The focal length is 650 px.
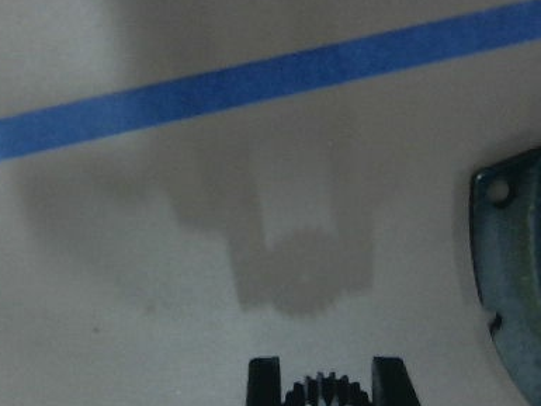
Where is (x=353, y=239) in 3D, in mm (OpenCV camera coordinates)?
(22, 10, 172)

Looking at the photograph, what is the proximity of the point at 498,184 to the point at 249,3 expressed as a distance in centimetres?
7.8

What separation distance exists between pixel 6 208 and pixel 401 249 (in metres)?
0.101

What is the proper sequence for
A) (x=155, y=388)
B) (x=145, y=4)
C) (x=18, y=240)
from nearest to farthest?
1. (x=145, y=4)
2. (x=18, y=240)
3. (x=155, y=388)

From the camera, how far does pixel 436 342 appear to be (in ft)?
0.618

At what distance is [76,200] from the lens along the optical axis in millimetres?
159

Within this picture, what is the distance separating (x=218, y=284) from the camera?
0.173 m

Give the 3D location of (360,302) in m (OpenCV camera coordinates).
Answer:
(0.025, 0.027, 0.180)

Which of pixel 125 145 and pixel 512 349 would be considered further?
pixel 512 349

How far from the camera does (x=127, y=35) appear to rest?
144 mm

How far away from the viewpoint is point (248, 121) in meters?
0.155

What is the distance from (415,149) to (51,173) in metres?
0.089

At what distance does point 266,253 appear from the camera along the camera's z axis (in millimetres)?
171

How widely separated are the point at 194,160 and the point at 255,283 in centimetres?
3.8

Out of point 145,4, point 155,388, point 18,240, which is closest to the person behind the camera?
point 145,4

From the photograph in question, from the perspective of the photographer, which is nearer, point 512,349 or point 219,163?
point 219,163

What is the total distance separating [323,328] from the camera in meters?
0.182

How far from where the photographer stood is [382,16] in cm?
14.9

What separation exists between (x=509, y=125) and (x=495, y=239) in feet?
0.099

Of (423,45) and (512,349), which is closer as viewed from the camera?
(423,45)

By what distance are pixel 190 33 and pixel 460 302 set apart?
4.11 inches

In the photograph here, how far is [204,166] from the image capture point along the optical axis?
6.26 inches

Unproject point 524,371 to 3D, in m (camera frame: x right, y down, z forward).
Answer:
(0.073, 0.049, 0.191)
